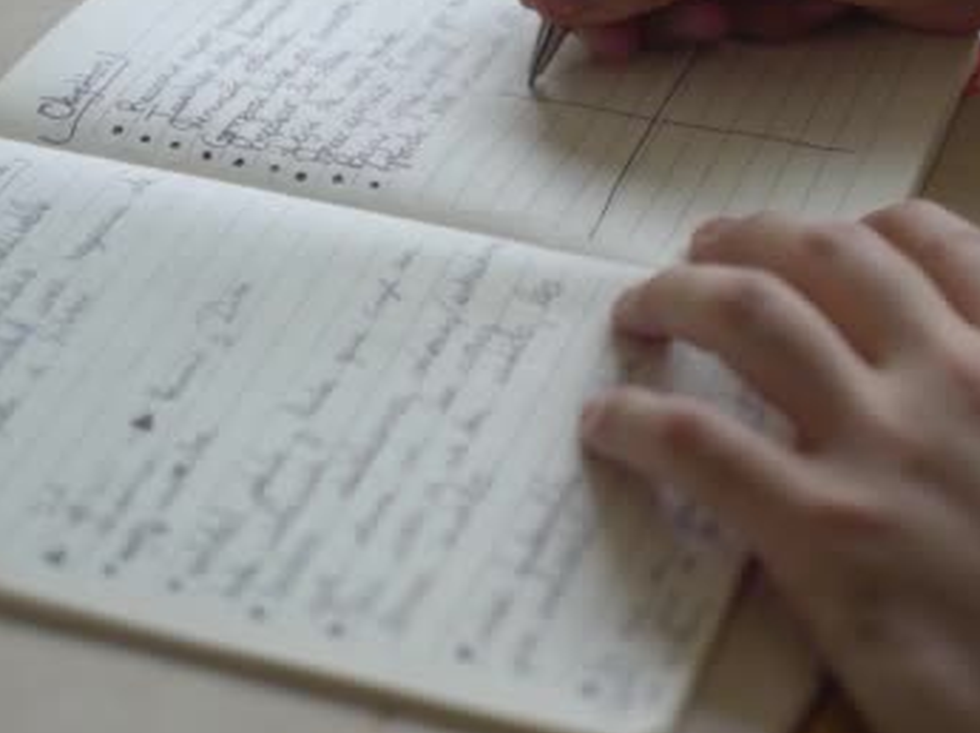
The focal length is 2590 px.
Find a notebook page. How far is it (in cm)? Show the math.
Location: (455, 92)
Edges: (46, 41), (933, 151)
Size in pixels = sqrt((933 - 46)^2 + (151 - 41)^2) = 894 px
Actual size ≈ 19.5 cm
Distance = focal length * actual size / size in pixels = 2590 * 19.5 / 894 = 56.5 cm
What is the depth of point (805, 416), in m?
0.48
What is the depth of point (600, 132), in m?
0.56
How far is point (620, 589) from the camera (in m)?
0.47
